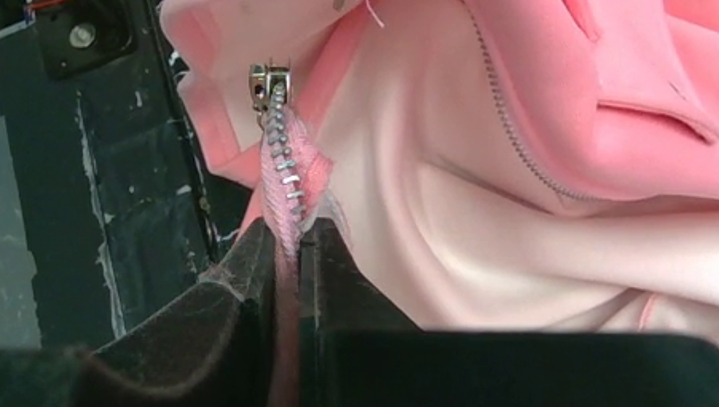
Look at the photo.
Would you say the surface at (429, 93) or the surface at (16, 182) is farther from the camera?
The surface at (16, 182).
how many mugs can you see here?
there are no mugs in view.
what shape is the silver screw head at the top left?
round, like a small disc
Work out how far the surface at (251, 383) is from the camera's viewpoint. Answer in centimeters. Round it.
9 centimeters.
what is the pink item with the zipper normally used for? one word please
wearing
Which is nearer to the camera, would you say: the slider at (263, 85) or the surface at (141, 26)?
The slider at (263, 85).
